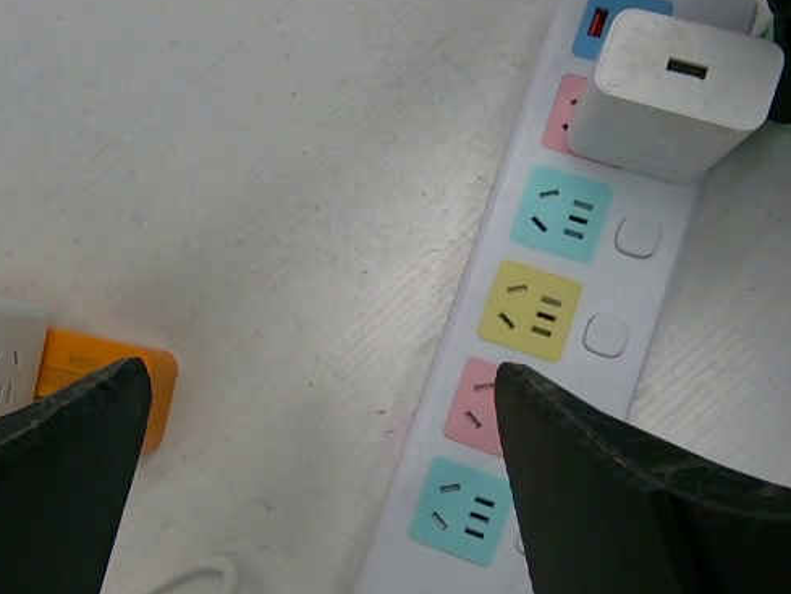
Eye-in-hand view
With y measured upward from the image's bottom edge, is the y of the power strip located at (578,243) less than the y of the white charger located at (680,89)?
yes
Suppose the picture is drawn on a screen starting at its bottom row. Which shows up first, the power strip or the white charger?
the power strip
